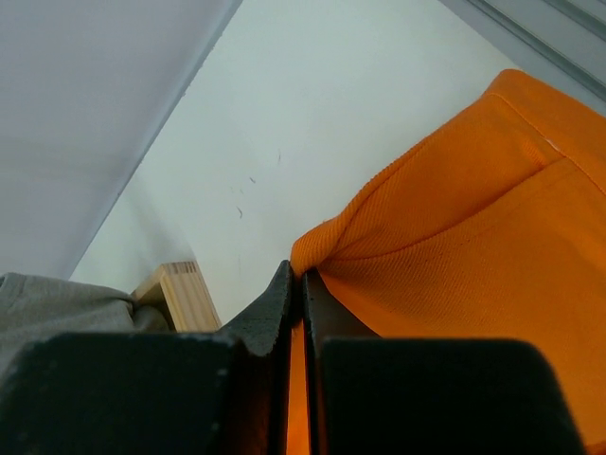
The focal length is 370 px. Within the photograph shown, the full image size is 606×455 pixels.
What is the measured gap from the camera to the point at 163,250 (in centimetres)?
52.3

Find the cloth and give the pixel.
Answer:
(454,238)

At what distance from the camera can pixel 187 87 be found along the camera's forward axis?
49.8 cm

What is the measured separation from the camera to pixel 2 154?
461mm

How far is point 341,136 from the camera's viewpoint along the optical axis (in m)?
0.359

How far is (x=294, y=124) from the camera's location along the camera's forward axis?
1.288 feet

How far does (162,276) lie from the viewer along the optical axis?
43.9 centimetres

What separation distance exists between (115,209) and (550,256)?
1.946ft

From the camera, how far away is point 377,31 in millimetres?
339

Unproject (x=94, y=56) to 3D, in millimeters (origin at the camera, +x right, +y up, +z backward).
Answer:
(-246, 200, -429)

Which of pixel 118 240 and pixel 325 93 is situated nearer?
pixel 325 93

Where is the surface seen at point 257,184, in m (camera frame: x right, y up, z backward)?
(-0.054, 0.049, -0.422)

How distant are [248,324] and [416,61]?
305mm

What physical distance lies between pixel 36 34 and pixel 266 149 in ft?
0.867

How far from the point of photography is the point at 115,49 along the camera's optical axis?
1.430 ft

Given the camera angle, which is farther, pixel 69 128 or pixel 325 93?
pixel 69 128

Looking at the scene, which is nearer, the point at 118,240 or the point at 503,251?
the point at 503,251

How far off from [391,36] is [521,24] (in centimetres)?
10.2
